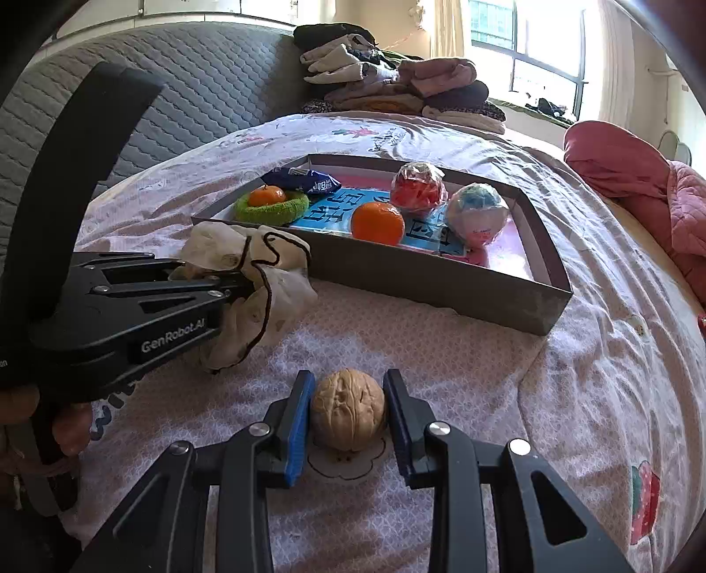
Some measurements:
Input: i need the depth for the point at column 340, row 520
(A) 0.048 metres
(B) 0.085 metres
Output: B
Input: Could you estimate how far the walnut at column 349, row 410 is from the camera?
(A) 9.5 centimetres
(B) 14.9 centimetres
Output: A
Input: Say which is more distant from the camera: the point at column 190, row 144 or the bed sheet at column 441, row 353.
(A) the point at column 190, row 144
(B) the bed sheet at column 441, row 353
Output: A
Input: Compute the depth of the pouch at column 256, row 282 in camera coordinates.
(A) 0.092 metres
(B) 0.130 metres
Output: B
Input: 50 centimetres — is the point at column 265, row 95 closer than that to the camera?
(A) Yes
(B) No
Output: B
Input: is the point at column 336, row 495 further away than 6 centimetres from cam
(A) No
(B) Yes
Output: B
